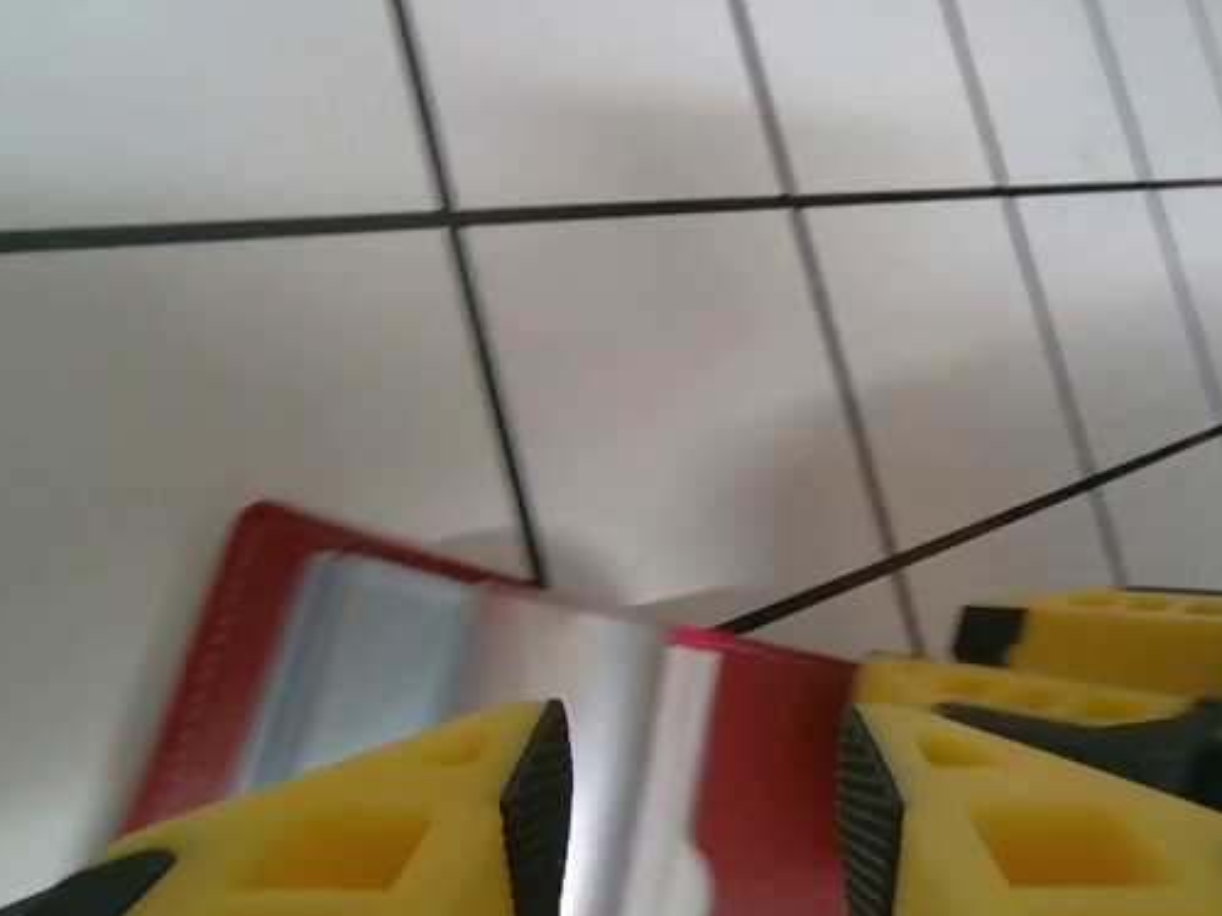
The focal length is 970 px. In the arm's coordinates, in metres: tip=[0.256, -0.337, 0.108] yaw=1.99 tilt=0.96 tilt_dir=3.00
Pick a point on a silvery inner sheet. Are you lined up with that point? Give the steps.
Silvery inner sheet: pixel (427, 647)
Where the gripper would land if it went straight down: (366, 725)
Offset right in the picture ≈ 0.009 m
Offset up in the picture ≈ 0.013 m
Picture right, in the arm's axes = (cos(yaw), sin(yaw)) = (cos(1.99), sin(1.99)) = (-0.407, 0.913)
Picture up, in the arm's axes = (-sin(yaw), cos(yaw)) = (-0.913, -0.407)
Move = offset right · picture right + offset up · picture up = 0.009 · (-0.407, 0.913) + 0.013 · (-0.913, -0.407) = (-0.016, 0.003) m
New position = tip + move = (0.256, -0.337) + (-0.016, 0.003) = (0.240, -0.334) m
Distance to move = √((-0.016)² + 0.003²) = 0.016 m
Lined up (within 0.02 m)? 0.016 < 0.02, so yes
